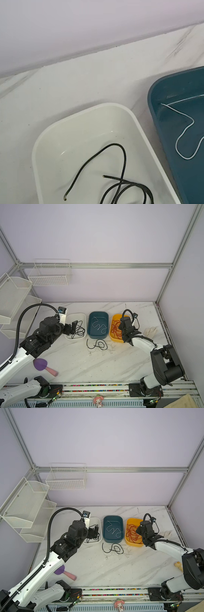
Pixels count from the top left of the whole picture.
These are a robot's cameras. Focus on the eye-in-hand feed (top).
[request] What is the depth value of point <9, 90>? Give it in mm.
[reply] roughly 561 mm
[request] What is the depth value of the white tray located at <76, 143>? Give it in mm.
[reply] roughly 446 mm
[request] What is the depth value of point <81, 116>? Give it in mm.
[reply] roughly 420 mm
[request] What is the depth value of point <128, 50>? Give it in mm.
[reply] roughly 578 mm
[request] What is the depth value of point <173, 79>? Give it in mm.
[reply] roughly 434 mm
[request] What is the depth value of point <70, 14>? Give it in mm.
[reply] roughly 549 mm
